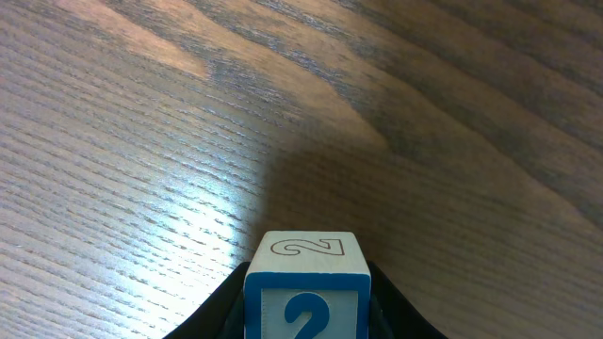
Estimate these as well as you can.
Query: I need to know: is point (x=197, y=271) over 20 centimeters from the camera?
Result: no
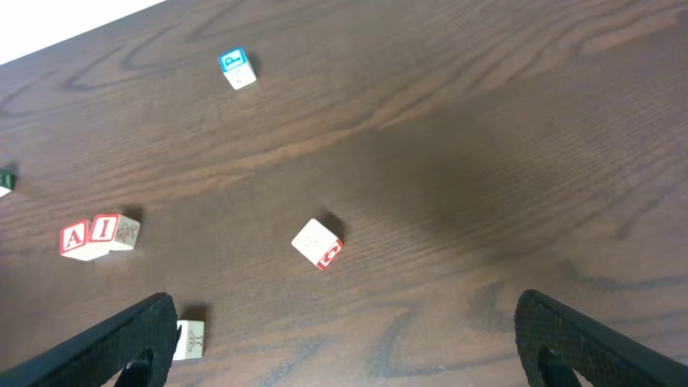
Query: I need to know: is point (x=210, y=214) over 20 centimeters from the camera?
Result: yes
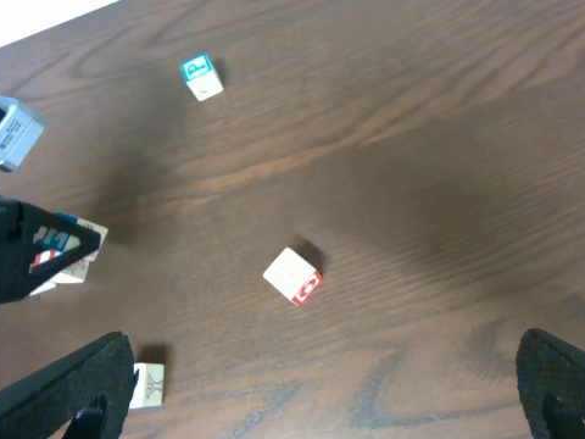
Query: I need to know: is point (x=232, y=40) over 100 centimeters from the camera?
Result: no
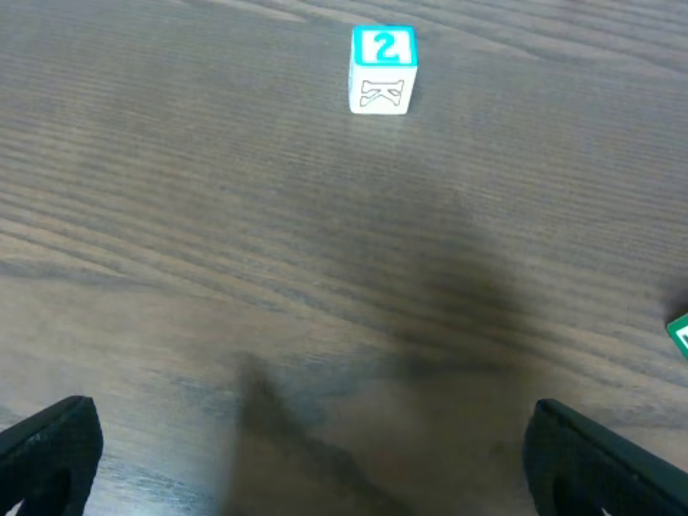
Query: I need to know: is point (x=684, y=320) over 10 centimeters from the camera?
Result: yes
